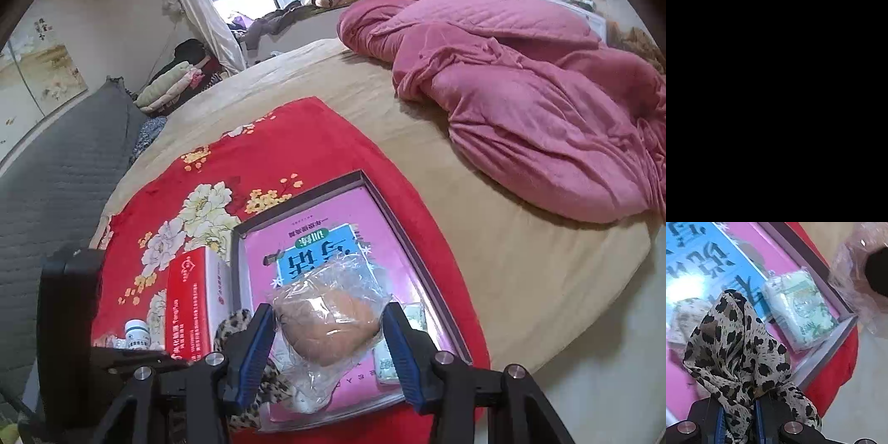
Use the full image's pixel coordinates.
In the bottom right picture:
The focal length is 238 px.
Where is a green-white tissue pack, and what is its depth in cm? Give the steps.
Position in the image: (799, 305)
Edges: (778, 276), (821, 344)
Apparent span = √((821 − 778)² + (344 − 276)²) = 80 px
True span ≈ 8.0 cm
Distance from the camera = focal length × true span / apparent span = 238 × 8.0 / 80 = 23.8 cm
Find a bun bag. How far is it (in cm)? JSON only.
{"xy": [851, 267], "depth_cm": 9.2}
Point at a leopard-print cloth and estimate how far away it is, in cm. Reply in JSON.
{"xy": [738, 353], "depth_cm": 9.9}
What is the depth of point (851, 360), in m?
0.282
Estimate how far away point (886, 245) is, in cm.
8.5
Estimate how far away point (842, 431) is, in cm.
76.0
